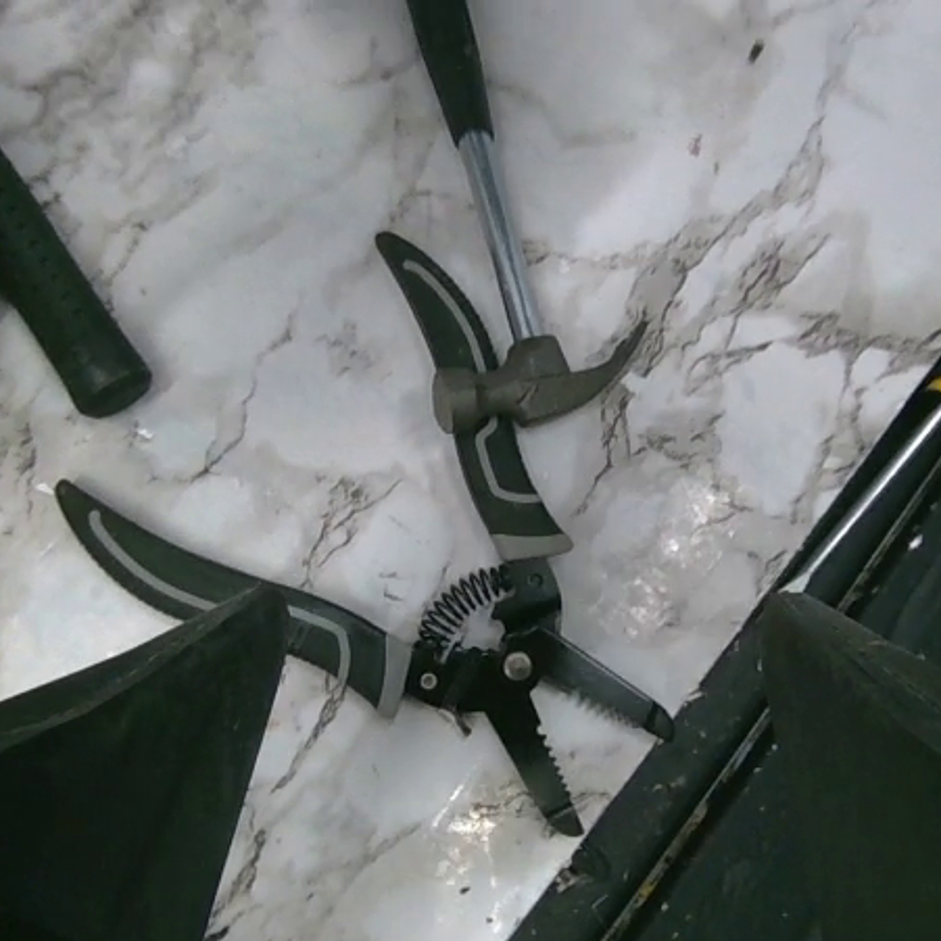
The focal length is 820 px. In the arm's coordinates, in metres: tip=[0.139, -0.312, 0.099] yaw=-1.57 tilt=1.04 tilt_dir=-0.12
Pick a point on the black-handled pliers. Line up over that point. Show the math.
Black-handled pliers: pixel (451, 677)
Going straight down, the gripper lands at: (478, 621)
Error right in the picture ≈ -0.008 m
Error up in the picture ≈ -0.015 m
Picture right, in the arm's axes = (cos(yaw), sin(yaw)) = (cos(-1.57), sin(-1.57)) = (0.001, -1.000)
Picture up, in the arm's axes = (-sin(yaw), cos(yaw)) = (1.000, 0.001)
Move = error right * picture right + error up * picture up = -0.008 * (0.001, -1.000) + (-0.015) * (1.000, 0.001) = (-0.015, 0.008) m
Goal = tip + move = (0.139, -0.312) + (-0.015, 0.008) = (0.124, -0.304) m
Length of the move = sqrt((-0.015)^2 + 0.008^2) = 0.017 m
Already lined up (within 0.02 m)? 0.017 < 0.02, so yes
